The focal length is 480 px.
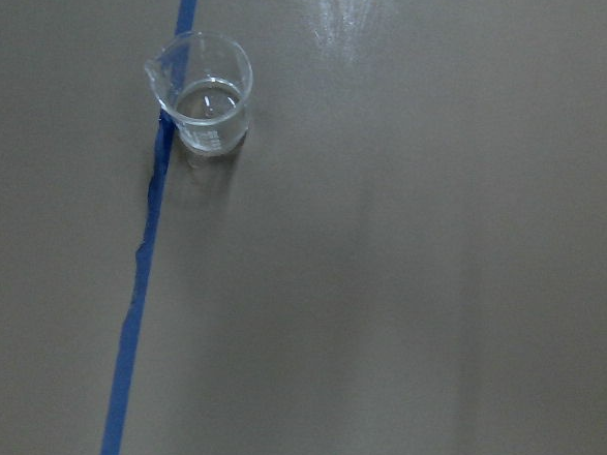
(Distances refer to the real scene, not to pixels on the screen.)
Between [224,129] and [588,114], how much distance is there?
0.246 metres

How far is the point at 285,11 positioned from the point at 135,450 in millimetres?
279

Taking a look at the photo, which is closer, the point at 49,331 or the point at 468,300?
the point at 49,331

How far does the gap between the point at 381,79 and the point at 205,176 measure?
0.425ft

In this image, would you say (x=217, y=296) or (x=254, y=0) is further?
(x=254, y=0)

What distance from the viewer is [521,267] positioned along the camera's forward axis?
30.4 centimetres

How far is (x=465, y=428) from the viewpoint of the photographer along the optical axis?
0.289 m

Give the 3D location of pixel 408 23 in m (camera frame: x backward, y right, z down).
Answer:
(-0.315, 0.070, -0.136)

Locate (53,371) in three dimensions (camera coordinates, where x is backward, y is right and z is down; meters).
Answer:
(-0.271, -0.140, 0.081)

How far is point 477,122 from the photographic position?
12.28 inches

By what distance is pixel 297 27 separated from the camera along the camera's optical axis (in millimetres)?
308

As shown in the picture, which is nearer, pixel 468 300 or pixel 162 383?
pixel 162 383

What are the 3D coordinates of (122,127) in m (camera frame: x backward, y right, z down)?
(-0.290, -0.109, -0.060)

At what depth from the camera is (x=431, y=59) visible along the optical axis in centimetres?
31.4

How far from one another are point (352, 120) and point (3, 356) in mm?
245

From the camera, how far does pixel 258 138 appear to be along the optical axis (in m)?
0.297

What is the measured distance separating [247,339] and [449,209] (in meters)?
0.149

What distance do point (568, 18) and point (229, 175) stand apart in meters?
0.259

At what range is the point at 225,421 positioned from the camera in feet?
0.908

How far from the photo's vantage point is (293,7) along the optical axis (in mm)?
309

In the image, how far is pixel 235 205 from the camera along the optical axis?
29.1 cm
